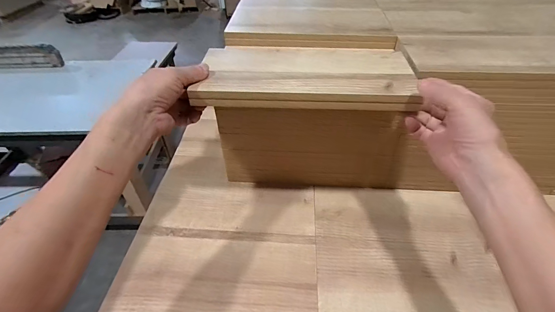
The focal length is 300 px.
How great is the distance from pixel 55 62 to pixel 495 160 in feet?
7.533

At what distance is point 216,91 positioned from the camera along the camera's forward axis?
0.395 meters

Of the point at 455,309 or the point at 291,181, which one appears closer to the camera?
the point at 455,309

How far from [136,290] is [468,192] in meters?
0.454

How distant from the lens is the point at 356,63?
0.448 meters

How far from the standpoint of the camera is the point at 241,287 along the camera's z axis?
1.459 feet

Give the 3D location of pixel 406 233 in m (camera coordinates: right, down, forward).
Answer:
(0.215, 0.129, 0.506)

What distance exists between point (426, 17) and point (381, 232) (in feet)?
1.408

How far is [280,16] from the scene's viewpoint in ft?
1.948

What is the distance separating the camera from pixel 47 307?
10.44 inches

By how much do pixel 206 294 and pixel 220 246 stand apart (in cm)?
8.0

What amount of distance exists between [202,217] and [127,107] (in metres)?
0.263

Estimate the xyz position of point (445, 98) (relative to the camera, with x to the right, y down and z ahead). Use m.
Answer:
(0.178, -0.061, 0.323)

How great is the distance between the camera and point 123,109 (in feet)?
1.105

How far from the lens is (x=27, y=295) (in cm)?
24.9

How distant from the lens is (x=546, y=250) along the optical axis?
0.242 metres

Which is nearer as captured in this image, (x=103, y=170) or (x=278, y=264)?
(x=103, y=170)

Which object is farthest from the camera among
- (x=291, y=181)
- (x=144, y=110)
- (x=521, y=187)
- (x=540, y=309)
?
(x=291, y=181)

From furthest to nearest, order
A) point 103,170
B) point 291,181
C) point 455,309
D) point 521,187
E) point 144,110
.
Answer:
1. point 291,181
2. point 455,309
3. point 144,110
4. point 103,170
5. point 521,187

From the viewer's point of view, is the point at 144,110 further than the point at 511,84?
No

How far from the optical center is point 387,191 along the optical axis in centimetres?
57.1

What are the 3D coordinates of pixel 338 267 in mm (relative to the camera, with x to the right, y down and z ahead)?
(94, 171, 465)

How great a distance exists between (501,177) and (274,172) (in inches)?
14.66
